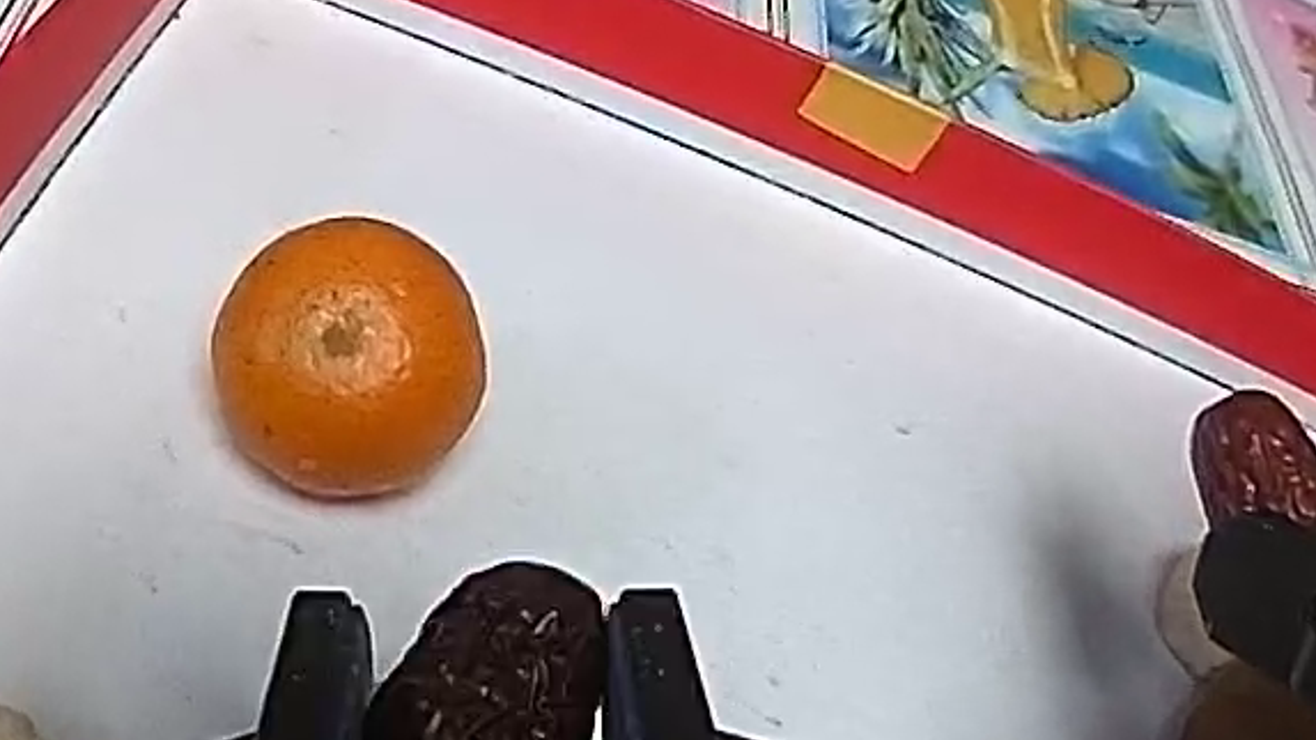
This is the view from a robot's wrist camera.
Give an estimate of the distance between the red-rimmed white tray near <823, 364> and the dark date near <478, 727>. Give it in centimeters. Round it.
Close to 13 cm.
